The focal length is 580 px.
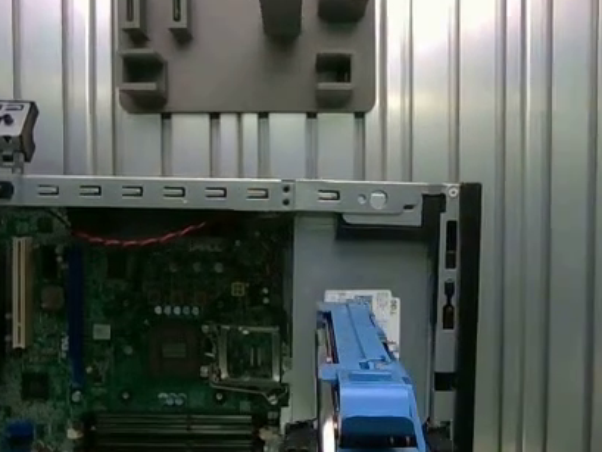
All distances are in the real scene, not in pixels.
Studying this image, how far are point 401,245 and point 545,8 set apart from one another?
0.29 metres

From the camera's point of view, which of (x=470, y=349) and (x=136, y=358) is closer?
(x=470, y=349)

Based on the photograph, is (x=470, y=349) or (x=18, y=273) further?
(x=18, y=273)

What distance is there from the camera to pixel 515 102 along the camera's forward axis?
48.0 centimetres

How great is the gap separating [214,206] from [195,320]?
0.18 m

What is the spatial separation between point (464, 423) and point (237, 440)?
0.21m

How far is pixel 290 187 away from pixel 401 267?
77 millimetres

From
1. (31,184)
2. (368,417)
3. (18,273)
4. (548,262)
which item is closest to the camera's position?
(368,417)

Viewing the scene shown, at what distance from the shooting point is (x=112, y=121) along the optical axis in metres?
0.48

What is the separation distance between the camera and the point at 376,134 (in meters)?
0.48

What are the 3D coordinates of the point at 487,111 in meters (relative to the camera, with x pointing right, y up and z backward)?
(0.156, 0.095, -0.480)

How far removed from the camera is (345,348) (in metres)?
0.19

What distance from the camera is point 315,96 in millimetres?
474

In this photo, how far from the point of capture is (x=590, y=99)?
1.579 ft

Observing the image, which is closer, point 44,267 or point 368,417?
point 368,417

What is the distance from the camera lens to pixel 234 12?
0.47m

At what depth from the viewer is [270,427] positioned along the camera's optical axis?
1.516 ft

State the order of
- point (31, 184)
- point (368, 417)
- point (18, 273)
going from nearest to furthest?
point (368, 417) → point (31, 184) → point (18, 273)

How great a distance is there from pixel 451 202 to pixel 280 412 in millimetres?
242

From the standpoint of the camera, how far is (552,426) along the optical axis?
1.589ft

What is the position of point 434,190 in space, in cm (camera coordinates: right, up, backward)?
(7.2, 1.9, -31.3)

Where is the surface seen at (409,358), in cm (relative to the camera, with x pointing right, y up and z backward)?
(6.2, -7.5, -32.6)

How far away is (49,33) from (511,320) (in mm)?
447
